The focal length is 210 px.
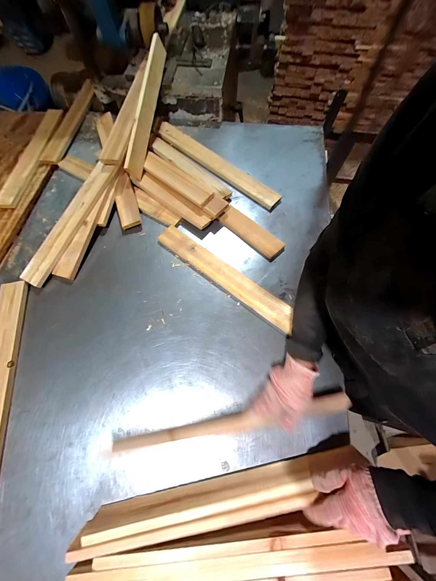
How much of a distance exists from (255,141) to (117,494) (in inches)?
42.06

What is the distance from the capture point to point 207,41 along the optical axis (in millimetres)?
824

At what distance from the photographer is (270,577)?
32.7 cm

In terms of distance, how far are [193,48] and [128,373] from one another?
1093mm

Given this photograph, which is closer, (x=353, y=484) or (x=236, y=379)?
(x=353, y=484)

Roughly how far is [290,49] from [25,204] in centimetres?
166.1

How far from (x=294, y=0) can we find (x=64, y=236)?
166.4cm

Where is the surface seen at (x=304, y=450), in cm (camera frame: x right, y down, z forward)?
(17.7, 32.7, 43.2)

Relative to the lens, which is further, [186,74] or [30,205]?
[186,74]

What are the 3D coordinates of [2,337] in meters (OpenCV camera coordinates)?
(-0.505, 0.110, 0.498)

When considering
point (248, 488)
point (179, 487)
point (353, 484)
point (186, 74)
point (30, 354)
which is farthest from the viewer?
point (186, 74)

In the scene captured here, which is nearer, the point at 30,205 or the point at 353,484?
the point at 353,484

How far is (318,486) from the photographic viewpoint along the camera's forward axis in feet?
1.133

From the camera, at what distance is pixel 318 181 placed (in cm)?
68.8

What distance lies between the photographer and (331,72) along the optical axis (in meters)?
1.342

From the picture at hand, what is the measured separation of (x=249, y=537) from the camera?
34.5 centimetres

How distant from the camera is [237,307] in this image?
1.781 ft

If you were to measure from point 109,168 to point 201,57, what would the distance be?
1.884 ft

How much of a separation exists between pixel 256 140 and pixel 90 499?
1095mm

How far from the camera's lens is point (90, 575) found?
329 mm

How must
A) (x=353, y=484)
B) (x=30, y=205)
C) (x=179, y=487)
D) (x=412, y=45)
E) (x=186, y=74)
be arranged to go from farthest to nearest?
1. (x=412, y=45)
2. (x=186, y=74)
3. (x=30, y=205)
4. (x=179, y=487)
5. (x=353, y=484)

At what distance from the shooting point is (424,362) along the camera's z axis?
0.181 meters

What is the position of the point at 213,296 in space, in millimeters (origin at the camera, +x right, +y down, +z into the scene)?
(-13, 15, 557)
